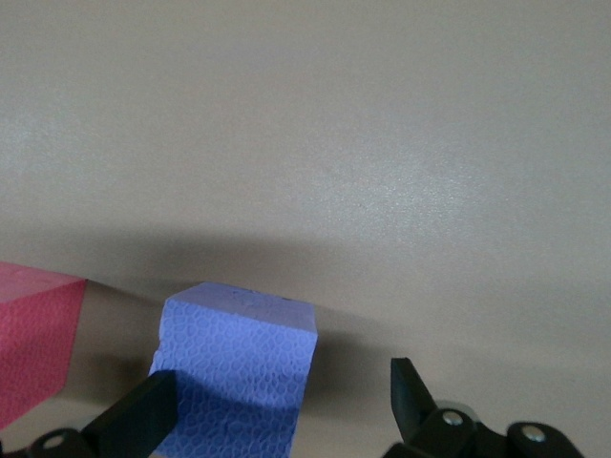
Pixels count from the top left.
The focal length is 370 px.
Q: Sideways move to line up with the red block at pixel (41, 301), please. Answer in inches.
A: 4.2 left
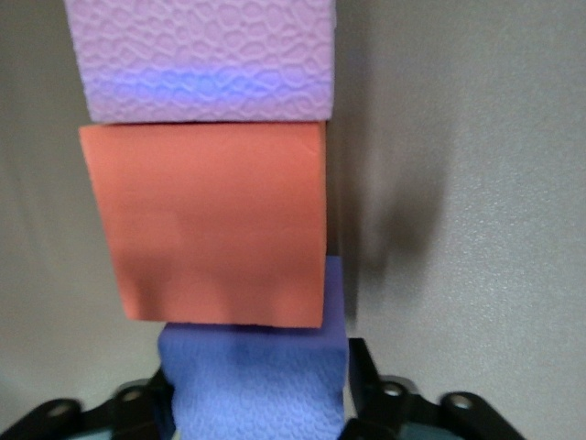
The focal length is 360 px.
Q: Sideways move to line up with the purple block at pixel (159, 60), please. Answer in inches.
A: 0.8 left
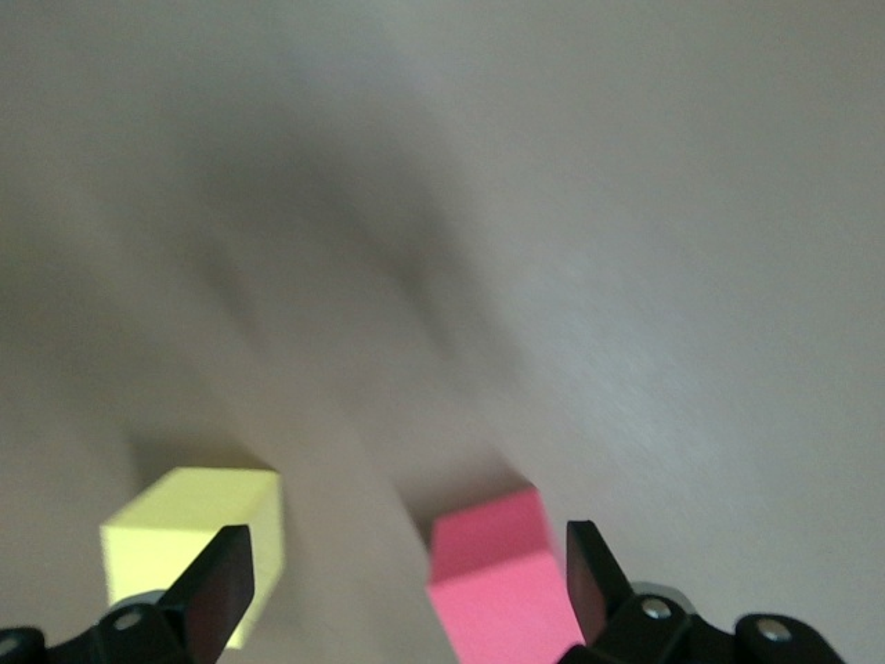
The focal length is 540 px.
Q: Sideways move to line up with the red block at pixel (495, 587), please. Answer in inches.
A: 1.3 right
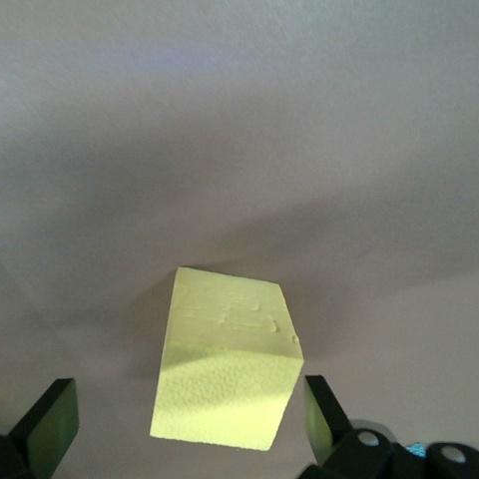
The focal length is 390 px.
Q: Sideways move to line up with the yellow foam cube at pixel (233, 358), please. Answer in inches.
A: 0.7 right
